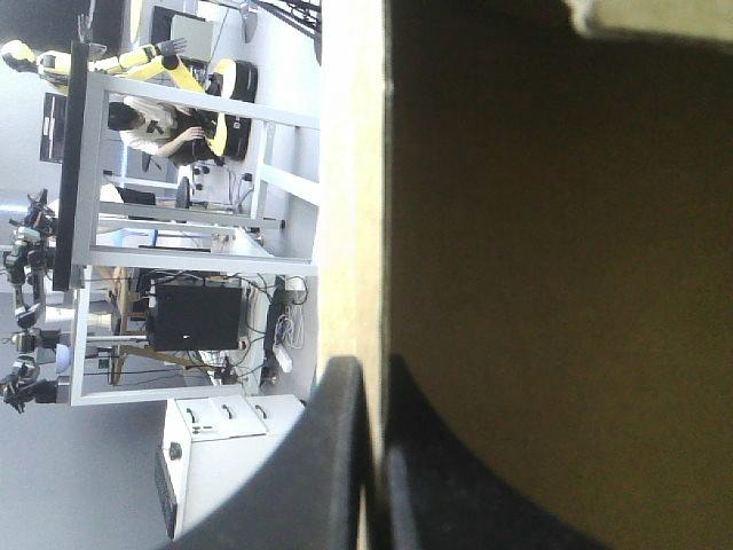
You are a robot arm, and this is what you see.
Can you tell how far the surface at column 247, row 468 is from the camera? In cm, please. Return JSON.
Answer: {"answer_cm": 233.4}
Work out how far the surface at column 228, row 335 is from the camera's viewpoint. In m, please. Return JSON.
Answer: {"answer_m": 3.242}
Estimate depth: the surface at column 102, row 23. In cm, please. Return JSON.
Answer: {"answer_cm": 442.1}
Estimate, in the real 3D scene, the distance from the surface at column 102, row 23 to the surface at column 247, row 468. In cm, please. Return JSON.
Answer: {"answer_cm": 369.7}
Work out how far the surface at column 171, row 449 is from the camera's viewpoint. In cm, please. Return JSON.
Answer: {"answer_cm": 245.8}
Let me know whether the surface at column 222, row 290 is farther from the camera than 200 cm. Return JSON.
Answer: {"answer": true}
